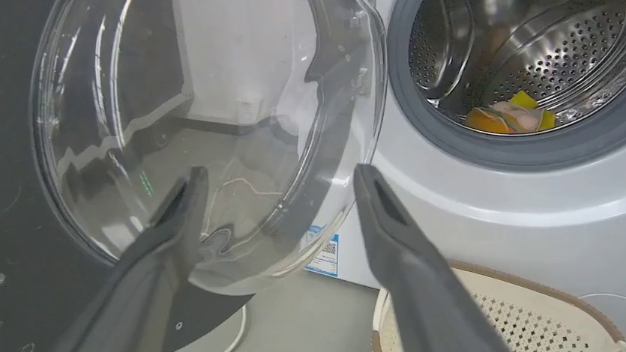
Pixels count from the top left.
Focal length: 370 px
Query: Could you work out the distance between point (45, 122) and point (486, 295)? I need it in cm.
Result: 63.5 cm.
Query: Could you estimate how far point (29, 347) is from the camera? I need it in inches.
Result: 8.8 in.
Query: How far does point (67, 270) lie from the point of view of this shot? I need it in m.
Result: 0.224 m.
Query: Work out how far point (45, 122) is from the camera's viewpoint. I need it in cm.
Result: 19.2 cm.
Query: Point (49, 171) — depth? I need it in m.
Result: 0.201 m.
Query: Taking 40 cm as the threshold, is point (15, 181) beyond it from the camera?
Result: No.
